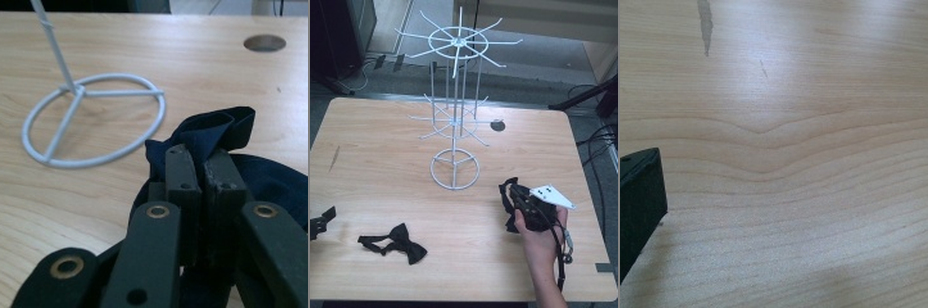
**I need to know: is the spot at pixel 84,168 nearer the camera than the spot at pixel 259,72 is?**
yes

**So how far away from us is the spot at pixel 280,216 in this picture? Roughly is fine. Answer in a sentence.**
I'd estimate 0.07 m.

**Now determine: the spot at pixel 212,287 or the spot at pixel 84,61, which is farther from the camera? Answer in a sentence.**
The spot at pixel 84,61 is more distant.

**Depth of the spot at pixel 17,162 from the viewer? Roughly is fine. Answer in a sentence.**
That's 0.25 m.

**Quick one: depth of the spot at pixel 259,114? Roughly is fine. Tell me briefly.**
Somewhere near 0.24 m.

**Distance between the spot at pixel 84,168 and the spot at pixel 280,216 please
Roughly is fine. Answer in a sentence.**
My estimate is 0.18 m.

**distance from the spot at pixel 17,162 to the spot at pixel 259,72? Roughly is fine. Tell me briefly.**
Approximately 0.25 m.

